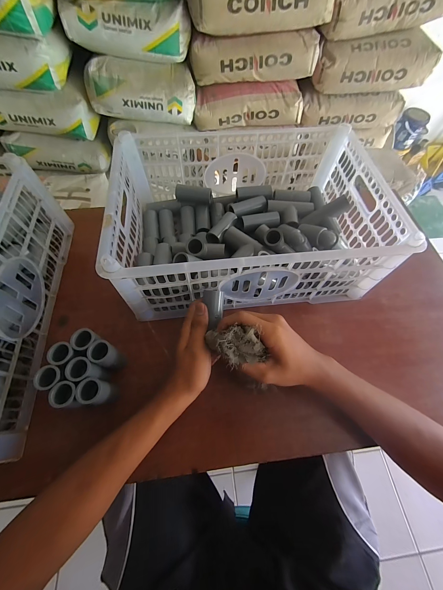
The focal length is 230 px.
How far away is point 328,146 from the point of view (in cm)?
43.0

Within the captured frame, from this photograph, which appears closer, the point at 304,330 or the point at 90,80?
the point at 304,330

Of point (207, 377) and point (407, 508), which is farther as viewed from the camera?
point (407, 508)

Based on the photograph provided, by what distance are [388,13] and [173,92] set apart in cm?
70.7

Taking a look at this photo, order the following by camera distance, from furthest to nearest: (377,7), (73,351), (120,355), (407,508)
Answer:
(407,508) > (377,7) > (120,355) > (73,351)

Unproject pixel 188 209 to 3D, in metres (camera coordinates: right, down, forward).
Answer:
(-0.067, -0.172, 0.466)

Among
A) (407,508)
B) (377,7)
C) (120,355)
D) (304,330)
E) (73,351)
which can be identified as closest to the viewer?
(73,351)

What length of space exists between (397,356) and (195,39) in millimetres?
1037

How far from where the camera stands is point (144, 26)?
0.664 meters

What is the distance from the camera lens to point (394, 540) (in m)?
0.836

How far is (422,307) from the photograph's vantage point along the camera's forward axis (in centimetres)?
41.3

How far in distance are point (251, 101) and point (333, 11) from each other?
12.10 inches

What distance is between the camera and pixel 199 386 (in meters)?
0.283

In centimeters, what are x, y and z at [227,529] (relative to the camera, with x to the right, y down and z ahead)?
(1.0, 39.0, 38.3)

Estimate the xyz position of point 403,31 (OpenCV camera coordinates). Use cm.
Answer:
(61.2, -88.6, 77.6)

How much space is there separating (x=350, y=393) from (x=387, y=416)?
0.166ft

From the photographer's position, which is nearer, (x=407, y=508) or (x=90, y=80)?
(x=90, y=80)

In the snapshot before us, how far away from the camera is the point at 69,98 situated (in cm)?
75.5

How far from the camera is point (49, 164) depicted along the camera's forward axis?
2.942 feet

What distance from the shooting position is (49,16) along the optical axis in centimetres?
63.4

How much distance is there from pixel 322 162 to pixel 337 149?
3.3 centimetres

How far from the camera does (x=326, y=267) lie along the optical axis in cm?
32.8

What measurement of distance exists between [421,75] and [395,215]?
37.29 inches
